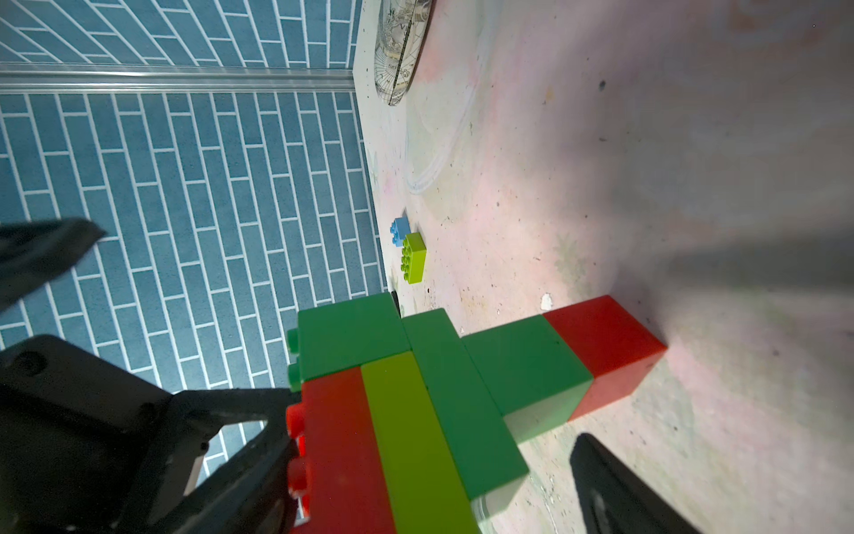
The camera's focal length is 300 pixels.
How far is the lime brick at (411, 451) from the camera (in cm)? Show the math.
Physical size ≈ 1.8 cm
Opposite edges: (381, 462), (445, 440)
Apparent size = √((445 − 381)² + (462 − 440)²) = 68 px
Distance from the camera = focal length × physical size / apparent size = 300 × 1.8 / 68 = 7.9 cm
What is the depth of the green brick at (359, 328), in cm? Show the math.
Physical size ≈ 3.7 cm
Opposite edges: (298, 347), (399, 317)
Apparent size = √((399 − 298)² + (347 − 317)²) = 105 px
Distance from the camera = focal length × physical size / apparent size = 300 × 3.7 / 105 = 10.6 cm
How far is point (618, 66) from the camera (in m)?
0.119
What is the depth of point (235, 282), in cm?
68.7
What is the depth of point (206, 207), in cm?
66.1
